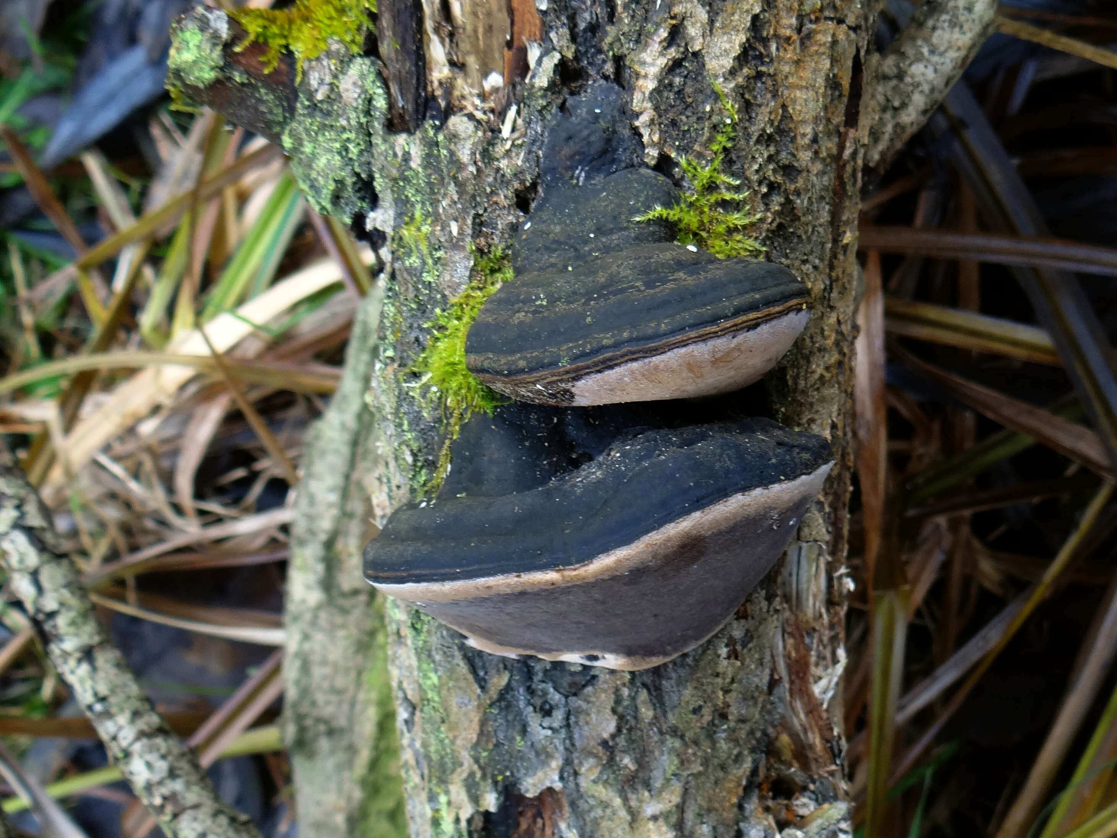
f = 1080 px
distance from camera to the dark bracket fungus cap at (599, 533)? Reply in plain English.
The dark bracket fungus cap at (599, 533) sits about 7.8 inches away.
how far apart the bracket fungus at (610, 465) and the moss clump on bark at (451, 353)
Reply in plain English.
Best guess: 2.5 inches.
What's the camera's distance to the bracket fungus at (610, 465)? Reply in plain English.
8.1 inches, roughly.
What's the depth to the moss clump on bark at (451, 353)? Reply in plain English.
Its depth is about 10.0 inches.
